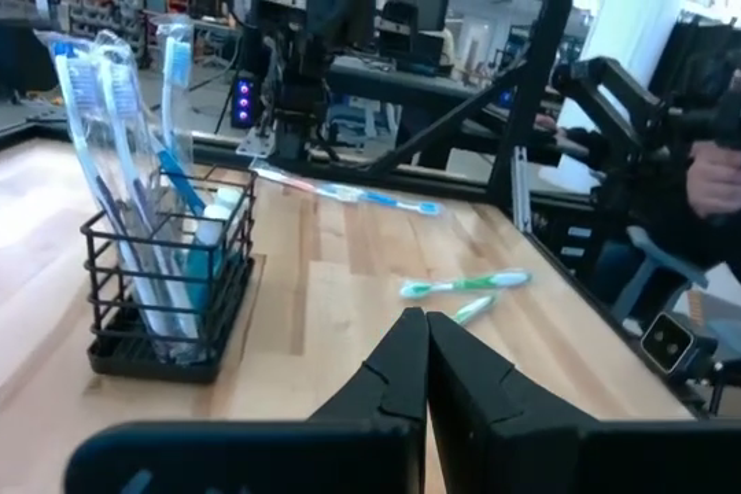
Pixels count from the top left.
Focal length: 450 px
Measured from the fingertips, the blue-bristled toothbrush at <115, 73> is 23.6 cm away.
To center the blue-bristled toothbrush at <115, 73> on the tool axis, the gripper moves 15.8 cm to the left and 6.5 cm up.
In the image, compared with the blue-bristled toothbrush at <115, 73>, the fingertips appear lower.
